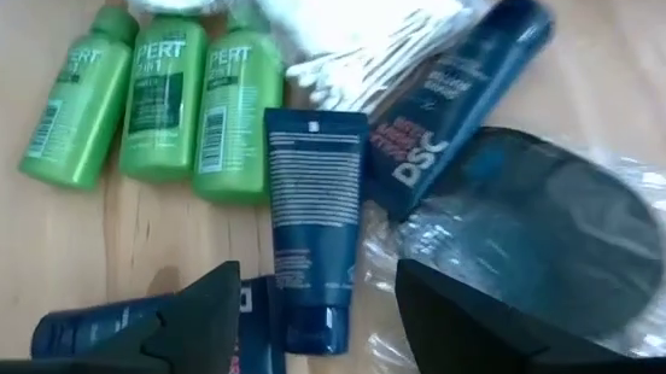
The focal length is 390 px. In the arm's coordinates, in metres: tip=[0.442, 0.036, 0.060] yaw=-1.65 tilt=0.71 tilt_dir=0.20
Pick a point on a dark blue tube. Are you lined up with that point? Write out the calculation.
Dark blue tube: at (311, 223)
Where the gripper would land if it went straight down: (341, 288)
Error right in the image ~ -0.010 m
Error up in the image ~ 0.023 m
Image right, in the arm's axes = (cos(yaw), sin(yaw)) = (cos(-1.65), sin(-1.65)) = (-0.079, -0.997)
Image up, in the arm's axes = (-sin(yaw), cos(yaw)) = (0.997, -0.079)
Move = error right * image right + error up * image up = -0.010 * (-0.079, -0.997) + 0.023 * (0.997, -0.079) = (0.024, 0.008) m
Target = tip + move = (0.442, 0.036) + (0.024, 0.008) = (0.466, 0.044) m
Length of the move = sqrt(0.024**2 + 0.008**2) = 0.025 m
Lined up (within 0.02 m)? 0.025 >= 0.02, so no
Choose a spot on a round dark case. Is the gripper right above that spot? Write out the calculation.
Round dark case: at (551, 232)
Where the gripper would land if it went straight down: (341, 288)
Error right in the image ~ 0.078 m
Error up in the image ~ 0.019 m
Image right, in the arm's axes = (cos(yaw), sin(yaw)) = (cos(-1.65), sin(-1.65)) = (-0.079, -0.997)
Image up, in the arm's axes = (-sin(yaw), cos(yaw)) = (0.997, -0.079)
Move = error right * image right + error up * image up = 0.078 * (-0.079, -0.997) + 0.019 * (0.997, -0.079) = (0.013, -0.079) m
Target = tip + move = (0.442, 0.036) + (0.013, -0.079) = (0.455, -0.043) m
Length of the move = sqrt(0.013**2 + (-0.079)**2) = 0.080 m
Lined up (within 0.02 m)? 0.080 >= 0.02, so no
